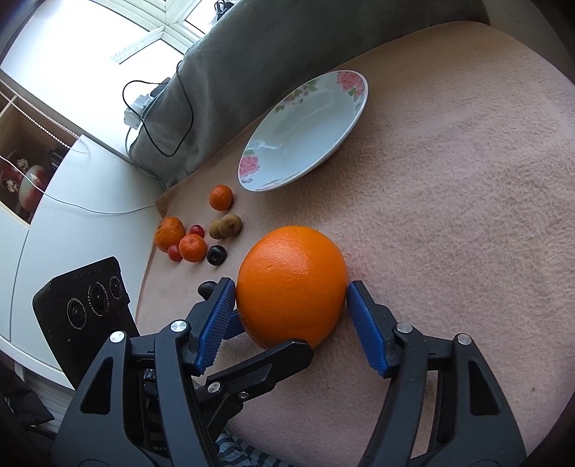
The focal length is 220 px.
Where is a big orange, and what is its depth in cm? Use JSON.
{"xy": [292, 278], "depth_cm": 9.9}
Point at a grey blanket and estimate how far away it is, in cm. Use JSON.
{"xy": [266, 47], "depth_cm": 23.3}
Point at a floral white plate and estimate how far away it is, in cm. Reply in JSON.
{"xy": [310, 124], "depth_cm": 24.4}
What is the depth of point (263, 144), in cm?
27.6
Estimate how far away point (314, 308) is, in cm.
9.8
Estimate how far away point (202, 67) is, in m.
0.261
